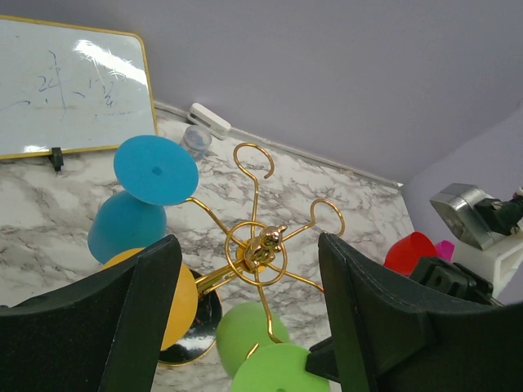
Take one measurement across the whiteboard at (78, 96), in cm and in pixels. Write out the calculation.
Real size ≈ 21.0 cm
Edges: (78, 27), (78, 150)
Apparent size = 150 − 27 = 123 px
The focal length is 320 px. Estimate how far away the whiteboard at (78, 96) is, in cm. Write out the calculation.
Depth = focal length × real size ÷ apparent size = 320 × 21.0 ÷ 123 = 54.6 cm
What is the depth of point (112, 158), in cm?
60.7
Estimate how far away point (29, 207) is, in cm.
49.3
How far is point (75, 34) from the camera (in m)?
0.540
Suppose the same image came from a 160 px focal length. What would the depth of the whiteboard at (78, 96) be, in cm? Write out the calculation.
Depth = focal length × real size ÷ apparent size = 160 × 21.0 ÷ 123 = 27.3 cm
